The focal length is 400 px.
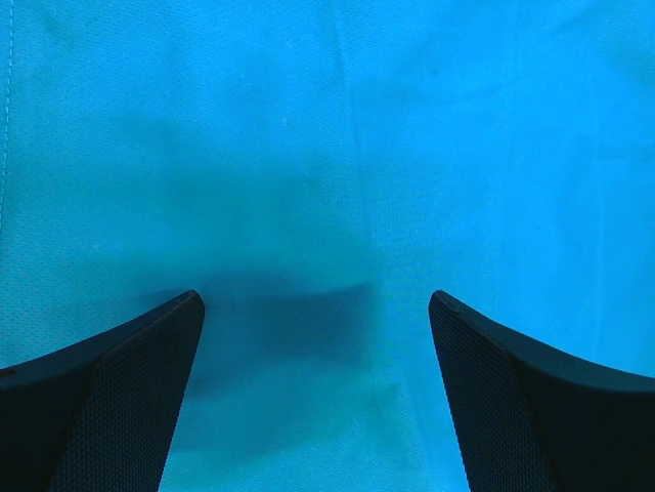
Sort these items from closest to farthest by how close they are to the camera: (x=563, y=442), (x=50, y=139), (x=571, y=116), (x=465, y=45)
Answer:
(x=563, y=442)
(x=50, y=139)
(x=465, y=45)
(x=571, y=116)

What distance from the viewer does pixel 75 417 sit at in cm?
7.7

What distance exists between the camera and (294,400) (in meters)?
0.169

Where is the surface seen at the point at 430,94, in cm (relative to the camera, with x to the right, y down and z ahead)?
(4.3, -6.6, 17.0)

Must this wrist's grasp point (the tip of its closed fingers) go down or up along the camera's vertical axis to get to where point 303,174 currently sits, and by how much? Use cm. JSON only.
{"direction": "up", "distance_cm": 4.9}

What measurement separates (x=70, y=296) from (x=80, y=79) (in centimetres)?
7.4

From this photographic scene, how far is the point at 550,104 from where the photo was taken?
7.46 inches

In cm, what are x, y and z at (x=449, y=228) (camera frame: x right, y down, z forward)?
(5.4, -1.0, 18.1)

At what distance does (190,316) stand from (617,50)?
235 mm

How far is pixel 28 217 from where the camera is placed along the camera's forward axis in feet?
0.432

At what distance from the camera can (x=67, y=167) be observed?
0.437 ft

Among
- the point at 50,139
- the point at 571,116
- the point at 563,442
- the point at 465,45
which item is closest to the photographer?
the point at 563,442

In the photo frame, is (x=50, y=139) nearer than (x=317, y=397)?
Yes

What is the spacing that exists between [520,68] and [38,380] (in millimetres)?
208

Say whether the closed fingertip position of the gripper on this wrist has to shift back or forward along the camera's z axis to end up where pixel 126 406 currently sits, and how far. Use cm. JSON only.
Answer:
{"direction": "back", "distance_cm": 5.3}

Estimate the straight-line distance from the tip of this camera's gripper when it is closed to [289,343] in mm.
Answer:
28

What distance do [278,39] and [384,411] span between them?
16.3 centimetres

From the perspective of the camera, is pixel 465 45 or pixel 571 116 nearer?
pixel 465 45

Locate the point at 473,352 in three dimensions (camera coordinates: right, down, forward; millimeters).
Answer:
(38, 27, 105)

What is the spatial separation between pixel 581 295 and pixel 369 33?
170 mm

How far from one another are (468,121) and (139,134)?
13.4 centimetres

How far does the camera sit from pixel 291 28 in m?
0.149

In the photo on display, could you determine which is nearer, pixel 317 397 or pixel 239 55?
pixel 239 55

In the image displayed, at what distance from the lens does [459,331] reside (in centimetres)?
11.7

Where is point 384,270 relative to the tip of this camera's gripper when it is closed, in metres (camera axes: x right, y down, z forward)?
(0.030, -0.010, 0.025)

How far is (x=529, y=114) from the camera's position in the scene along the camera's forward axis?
0.186 metres

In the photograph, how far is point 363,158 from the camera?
165 mm
